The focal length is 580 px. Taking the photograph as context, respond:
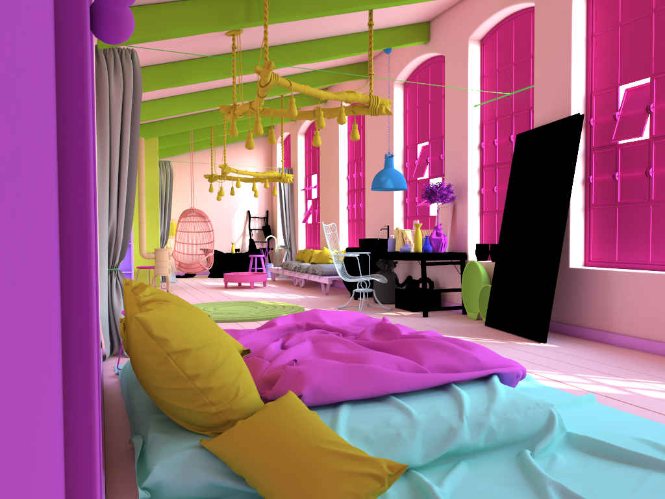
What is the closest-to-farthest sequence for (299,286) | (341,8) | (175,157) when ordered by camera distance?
(341,8) → (299,286) → (175,157)

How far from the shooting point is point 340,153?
1157cm

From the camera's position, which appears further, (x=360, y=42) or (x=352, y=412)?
(x=360, y=42)

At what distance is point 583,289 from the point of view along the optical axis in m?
5.76

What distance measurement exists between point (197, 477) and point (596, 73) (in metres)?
5.54

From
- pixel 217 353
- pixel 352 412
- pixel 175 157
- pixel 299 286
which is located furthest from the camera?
pixel 175 157

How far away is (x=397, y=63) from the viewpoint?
9.22 metres

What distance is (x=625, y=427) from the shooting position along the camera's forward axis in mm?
3101

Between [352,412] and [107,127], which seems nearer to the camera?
[352,412]

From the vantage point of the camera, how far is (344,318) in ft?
14.4

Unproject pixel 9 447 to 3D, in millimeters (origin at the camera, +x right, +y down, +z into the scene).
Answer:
(-101, 59, 179)

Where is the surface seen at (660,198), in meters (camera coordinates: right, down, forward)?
(2.96, -0.52, 5.19)

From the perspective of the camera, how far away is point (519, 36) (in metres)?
6.89

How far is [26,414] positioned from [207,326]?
2322 mm

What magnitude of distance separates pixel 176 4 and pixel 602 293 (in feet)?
15.6

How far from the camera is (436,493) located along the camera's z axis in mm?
2174

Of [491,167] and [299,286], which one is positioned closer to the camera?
[491,167]

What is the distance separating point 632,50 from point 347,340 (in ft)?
13.7

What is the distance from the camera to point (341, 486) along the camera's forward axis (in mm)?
2006

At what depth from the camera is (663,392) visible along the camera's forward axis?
12.5 feet

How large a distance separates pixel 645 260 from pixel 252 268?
10495 millimetres

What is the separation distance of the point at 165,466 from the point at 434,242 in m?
5.80

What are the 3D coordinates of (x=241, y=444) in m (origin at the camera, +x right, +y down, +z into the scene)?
(-0.35, 0.72, 2.19)
